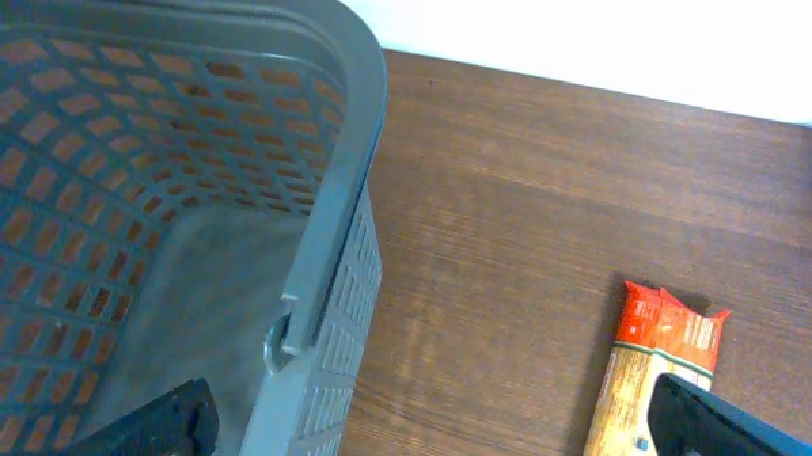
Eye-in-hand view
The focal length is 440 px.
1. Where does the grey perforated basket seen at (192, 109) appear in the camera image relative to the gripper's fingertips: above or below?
Above.
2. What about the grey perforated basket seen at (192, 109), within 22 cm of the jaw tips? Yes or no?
No.
